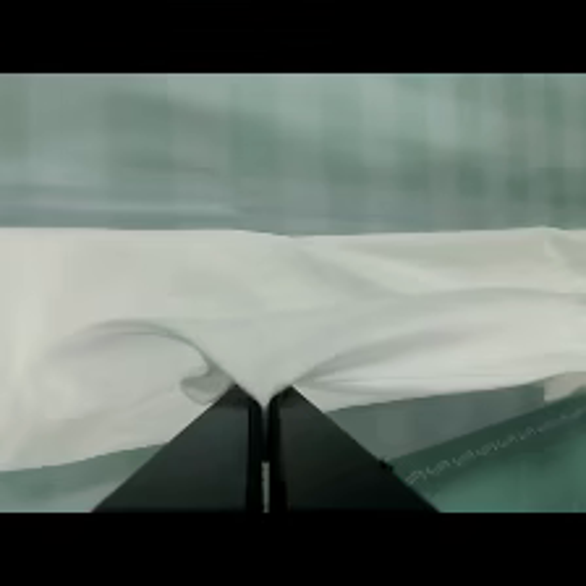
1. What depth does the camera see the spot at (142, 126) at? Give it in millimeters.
Approximately 335 millimeters.
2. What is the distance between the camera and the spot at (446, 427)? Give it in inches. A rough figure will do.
Approximately 19 inches.
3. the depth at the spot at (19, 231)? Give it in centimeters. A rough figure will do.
Approximately 29 centimeters.
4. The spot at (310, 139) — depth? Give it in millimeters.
Approximately 411 millimeters.
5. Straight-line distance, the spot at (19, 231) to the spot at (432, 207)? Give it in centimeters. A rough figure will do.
Approximately 32 centimeters.
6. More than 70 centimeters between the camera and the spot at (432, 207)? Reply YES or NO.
NO.
